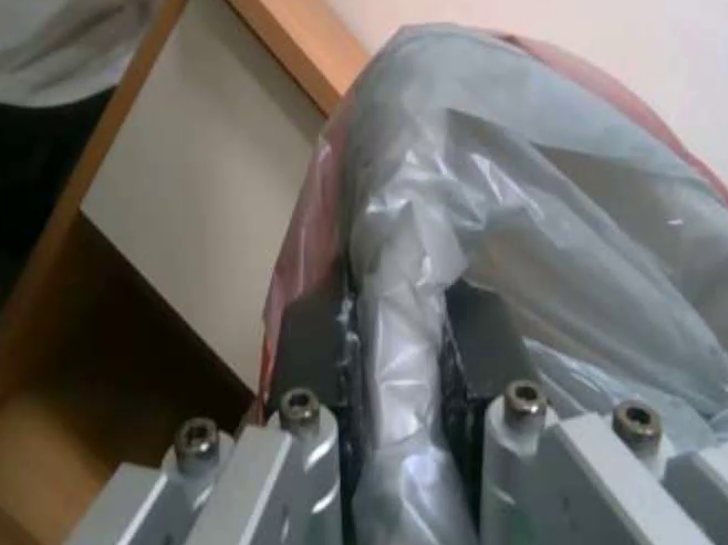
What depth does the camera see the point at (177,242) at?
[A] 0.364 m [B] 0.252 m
A
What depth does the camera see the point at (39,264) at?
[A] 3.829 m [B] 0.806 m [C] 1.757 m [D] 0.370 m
D
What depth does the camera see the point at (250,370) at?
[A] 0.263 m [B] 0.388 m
B
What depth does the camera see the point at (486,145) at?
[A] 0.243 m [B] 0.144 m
B
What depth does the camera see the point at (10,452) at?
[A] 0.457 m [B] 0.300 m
A
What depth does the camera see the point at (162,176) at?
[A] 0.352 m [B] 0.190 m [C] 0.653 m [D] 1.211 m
A
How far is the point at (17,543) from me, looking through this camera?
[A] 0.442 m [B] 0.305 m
A
